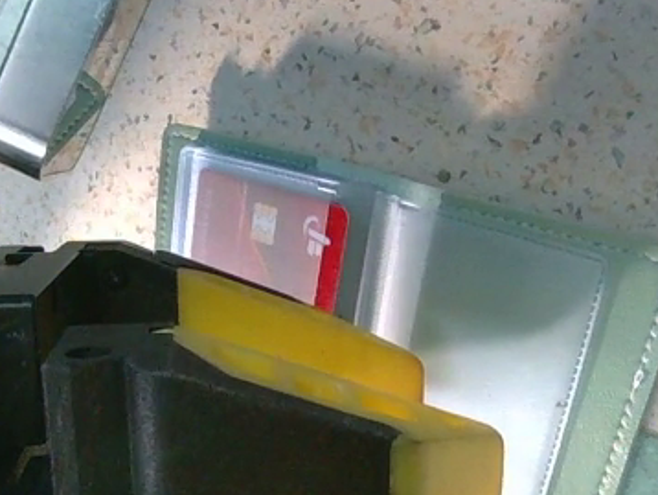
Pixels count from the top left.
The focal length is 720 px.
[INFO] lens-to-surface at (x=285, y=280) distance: 20.0 centimetres
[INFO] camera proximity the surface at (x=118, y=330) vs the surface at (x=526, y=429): the surface at (x=118, y=330)
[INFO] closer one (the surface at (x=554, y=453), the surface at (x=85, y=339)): the surface at (x=85, y=339)
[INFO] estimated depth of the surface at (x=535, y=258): 16.3 centimetres
